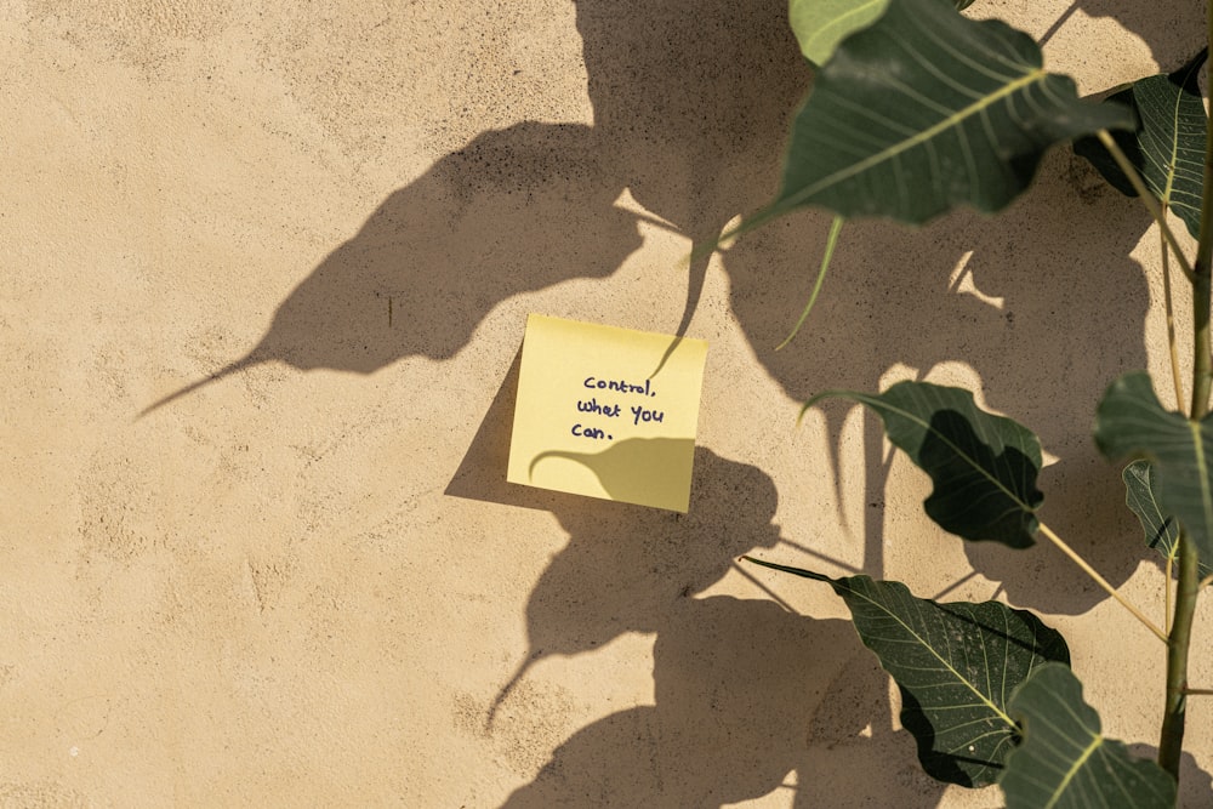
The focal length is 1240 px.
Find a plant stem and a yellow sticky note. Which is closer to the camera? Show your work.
Plant stem: at (1178, 660), depth ≈ 46.9 cm
Yellow sticky note: at (608, 411), depth ≈ 54.2 cm
Compare the depths: 46.9 < 54.2
Closer: plant stem
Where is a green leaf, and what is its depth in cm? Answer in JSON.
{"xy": [949, 668], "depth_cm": 49.5}
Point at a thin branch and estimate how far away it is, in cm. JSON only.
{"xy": [1169, 322], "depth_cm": 49.0}
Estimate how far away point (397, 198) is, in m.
0.54
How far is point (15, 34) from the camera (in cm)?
52.6
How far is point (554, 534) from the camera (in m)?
0.55
